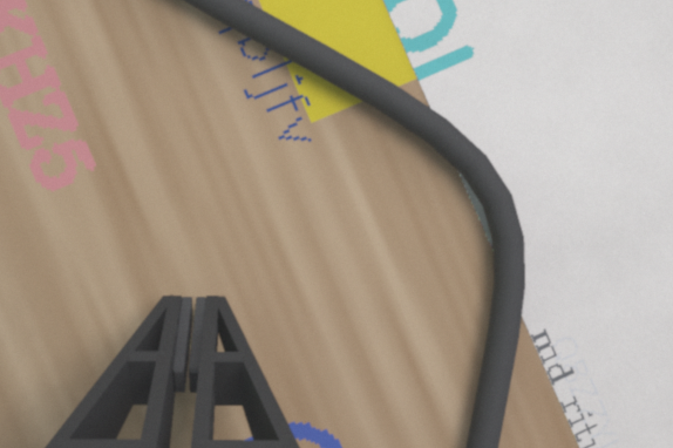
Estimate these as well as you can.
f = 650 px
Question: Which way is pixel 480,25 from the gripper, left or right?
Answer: right

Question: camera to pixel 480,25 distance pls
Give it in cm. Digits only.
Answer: 15.0

